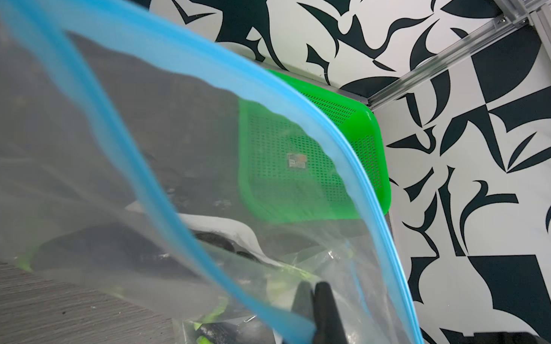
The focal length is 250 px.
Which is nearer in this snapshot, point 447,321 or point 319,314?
point 319,314

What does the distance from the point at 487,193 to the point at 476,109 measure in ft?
0.628

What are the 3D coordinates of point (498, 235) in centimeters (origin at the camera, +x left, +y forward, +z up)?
(-50.4, 51.4, -13.5)

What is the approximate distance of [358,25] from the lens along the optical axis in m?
0.504

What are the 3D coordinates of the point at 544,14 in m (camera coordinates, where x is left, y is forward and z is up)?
(-0.547, 0.426, 0.301)

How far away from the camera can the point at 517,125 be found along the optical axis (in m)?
0.482

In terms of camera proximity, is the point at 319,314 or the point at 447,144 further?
the point at 447,144

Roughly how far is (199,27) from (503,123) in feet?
2.236

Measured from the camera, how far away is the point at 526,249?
0.472 m

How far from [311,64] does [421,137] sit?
370 mm

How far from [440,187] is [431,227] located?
0.105 metres

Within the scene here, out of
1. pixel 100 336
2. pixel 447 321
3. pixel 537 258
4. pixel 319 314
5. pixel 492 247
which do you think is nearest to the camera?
pixel 319 314

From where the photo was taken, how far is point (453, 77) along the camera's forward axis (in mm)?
599

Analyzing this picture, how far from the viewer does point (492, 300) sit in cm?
52.4

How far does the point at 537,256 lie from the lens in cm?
45.7

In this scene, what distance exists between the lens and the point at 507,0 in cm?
42.5

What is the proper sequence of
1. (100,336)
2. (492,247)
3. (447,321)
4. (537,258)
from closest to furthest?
1. (100,336)
2. (537,258)
3. (492,247)
4. (447,321)

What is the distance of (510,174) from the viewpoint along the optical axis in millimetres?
494

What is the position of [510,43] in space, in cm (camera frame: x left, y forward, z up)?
(-53.5, 49.0, 27.5)

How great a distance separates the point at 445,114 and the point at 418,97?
9.9 cm

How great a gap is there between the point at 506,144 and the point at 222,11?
2.148ft

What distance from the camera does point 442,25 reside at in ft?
1.679

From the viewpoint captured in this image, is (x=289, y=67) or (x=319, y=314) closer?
(x=319, y=314)
